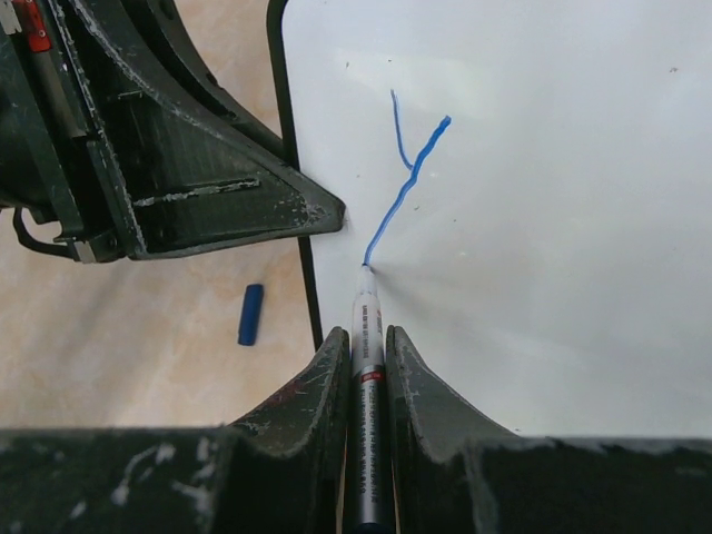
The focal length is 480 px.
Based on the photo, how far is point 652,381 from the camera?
166 millimetres

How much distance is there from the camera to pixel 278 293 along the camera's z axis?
338 mm

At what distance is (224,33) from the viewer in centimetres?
46.2

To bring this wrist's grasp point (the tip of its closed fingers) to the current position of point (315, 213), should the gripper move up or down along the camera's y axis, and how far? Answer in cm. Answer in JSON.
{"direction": "up", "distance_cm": 4.3}

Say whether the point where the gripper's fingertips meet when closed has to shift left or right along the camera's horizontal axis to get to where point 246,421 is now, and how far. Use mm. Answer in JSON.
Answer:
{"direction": "left", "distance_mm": 23}

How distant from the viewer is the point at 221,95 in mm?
206

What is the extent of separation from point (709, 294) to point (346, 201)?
0.419 ft

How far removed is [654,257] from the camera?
141mm

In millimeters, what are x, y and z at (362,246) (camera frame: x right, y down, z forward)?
(3, -9, 202)

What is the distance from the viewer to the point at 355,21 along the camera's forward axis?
149 mm

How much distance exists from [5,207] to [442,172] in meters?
0.187

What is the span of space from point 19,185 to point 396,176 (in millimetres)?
149

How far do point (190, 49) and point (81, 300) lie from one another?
0.265 metres

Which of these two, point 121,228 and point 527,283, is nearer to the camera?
point 527,283

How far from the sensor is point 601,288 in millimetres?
156

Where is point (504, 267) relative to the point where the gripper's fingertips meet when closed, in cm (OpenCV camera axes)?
(4.9, -2.1, 2.3)

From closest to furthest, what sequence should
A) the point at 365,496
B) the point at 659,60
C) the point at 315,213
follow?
1. the point at 365,496
2. the point at 659,60
3. the point at 315,213

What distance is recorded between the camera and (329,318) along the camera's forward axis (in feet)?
0.774

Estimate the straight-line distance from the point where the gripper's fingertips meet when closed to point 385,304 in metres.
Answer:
0.065

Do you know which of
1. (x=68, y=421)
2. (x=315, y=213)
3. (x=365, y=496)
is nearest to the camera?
(x=365, y=496)

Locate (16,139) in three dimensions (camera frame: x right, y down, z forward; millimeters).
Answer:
(-125, -47, 184)

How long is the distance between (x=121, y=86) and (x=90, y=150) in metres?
0.026

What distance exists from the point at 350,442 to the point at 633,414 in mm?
136

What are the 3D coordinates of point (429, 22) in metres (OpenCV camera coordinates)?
(0.022, -0.071, 0.138)

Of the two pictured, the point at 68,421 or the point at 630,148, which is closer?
the point at 630,148

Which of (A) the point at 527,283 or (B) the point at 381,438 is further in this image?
(A) the point at 527,283

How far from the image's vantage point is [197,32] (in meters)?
0.475
